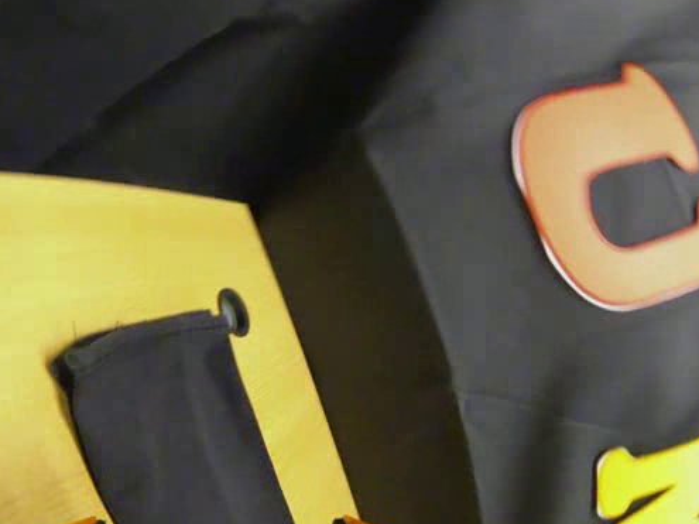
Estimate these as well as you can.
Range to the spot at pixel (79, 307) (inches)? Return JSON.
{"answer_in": 10}

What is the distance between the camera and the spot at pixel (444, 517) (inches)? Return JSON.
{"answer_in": 20}

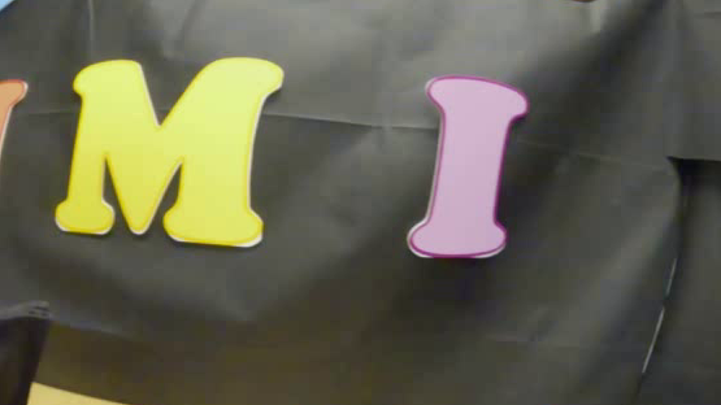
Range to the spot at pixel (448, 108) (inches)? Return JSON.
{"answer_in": 24}

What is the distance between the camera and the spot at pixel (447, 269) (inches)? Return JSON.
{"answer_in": 25}

